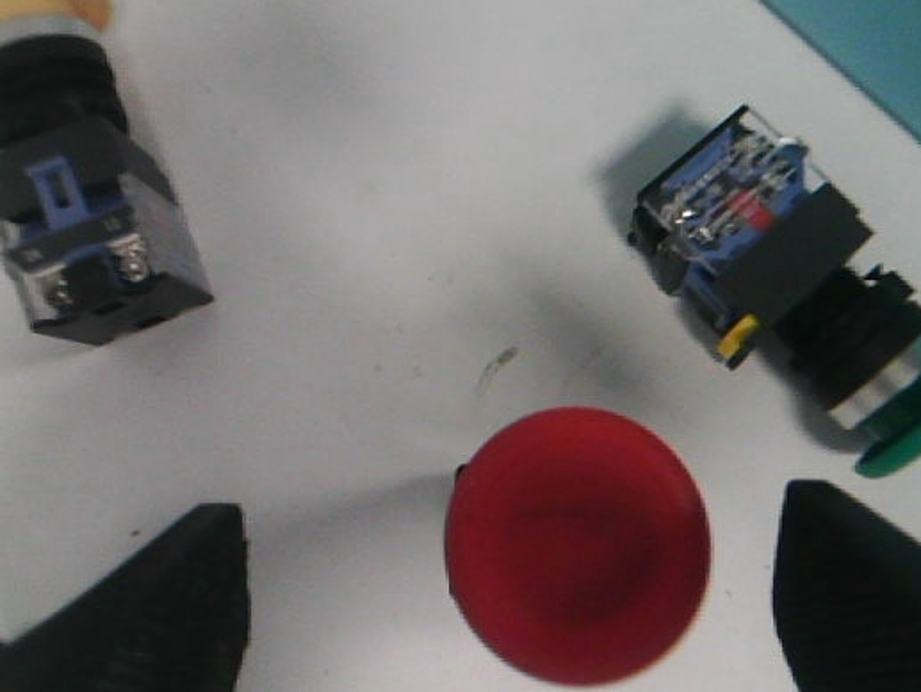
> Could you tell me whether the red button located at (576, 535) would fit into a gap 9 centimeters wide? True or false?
True.
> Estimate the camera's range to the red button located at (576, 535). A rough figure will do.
Estimated at 0.13 meters.
